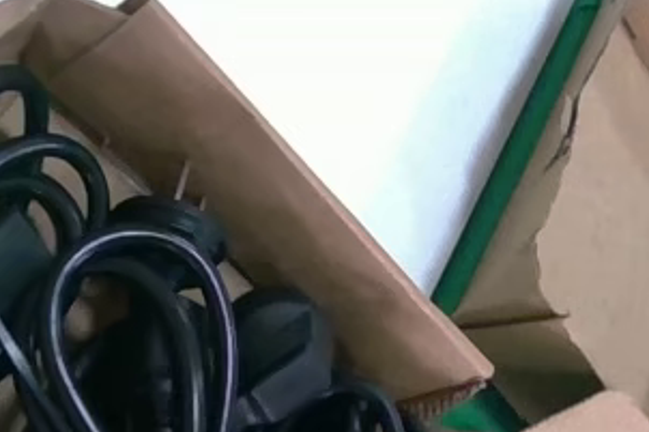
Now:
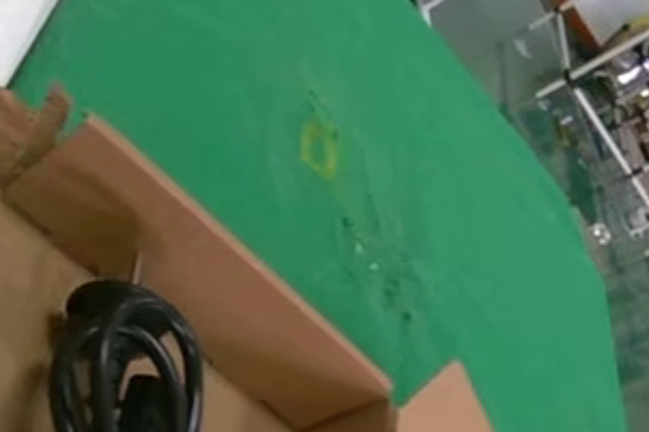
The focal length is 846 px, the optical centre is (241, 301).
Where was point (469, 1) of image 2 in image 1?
out of view
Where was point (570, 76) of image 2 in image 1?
out of view
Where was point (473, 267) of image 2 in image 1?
out of view
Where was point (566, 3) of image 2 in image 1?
out of view
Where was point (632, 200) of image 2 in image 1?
out of view
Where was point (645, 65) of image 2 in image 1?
out of view
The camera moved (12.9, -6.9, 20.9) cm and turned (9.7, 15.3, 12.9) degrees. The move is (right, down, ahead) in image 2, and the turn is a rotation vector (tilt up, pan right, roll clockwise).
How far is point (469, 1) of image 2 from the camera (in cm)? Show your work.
In image 1: out of view, so can't triangulate
Depth by eye ≈ 388.2 cm
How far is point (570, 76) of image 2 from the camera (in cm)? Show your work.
In image 1: out of view, so can't triangulate
Depth by eye ≈ 427.4 cm
